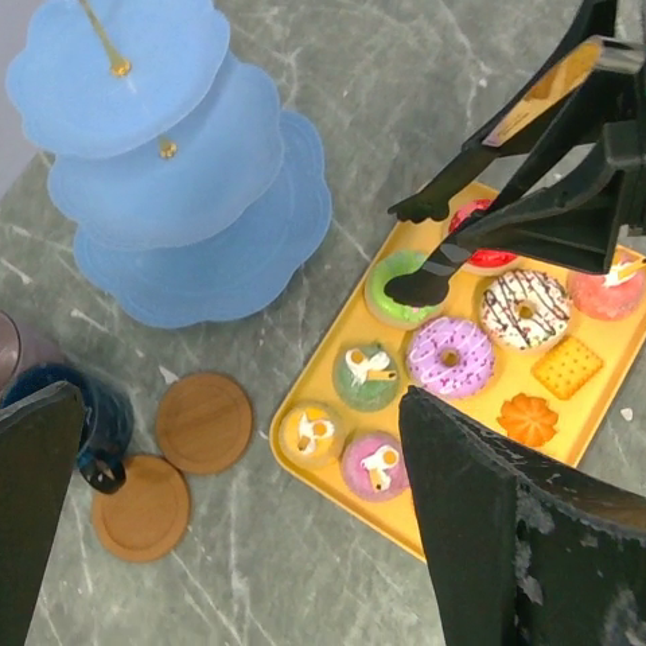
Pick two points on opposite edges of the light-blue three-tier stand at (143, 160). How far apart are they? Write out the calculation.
Real span ≈ 20.3 cm
Edge pixels: (51, 198), (281, 104)
Span in pixels = √((281 − 51)² + (198 − 104)²) = 248 px
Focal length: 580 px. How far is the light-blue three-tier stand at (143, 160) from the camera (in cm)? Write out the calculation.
Depth = focal length × real span ÷ span in pixels = 580 × 20.3 ÷ 248 = 47.5 cm
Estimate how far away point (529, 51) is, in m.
0.568
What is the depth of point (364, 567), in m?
0.464
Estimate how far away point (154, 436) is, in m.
0.528
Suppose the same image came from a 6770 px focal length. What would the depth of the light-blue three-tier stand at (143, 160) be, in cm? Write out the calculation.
Depth = focal length × real span ÷ span in pixels = 6770 × 20.3 ÷ 248 = 554.2 cm
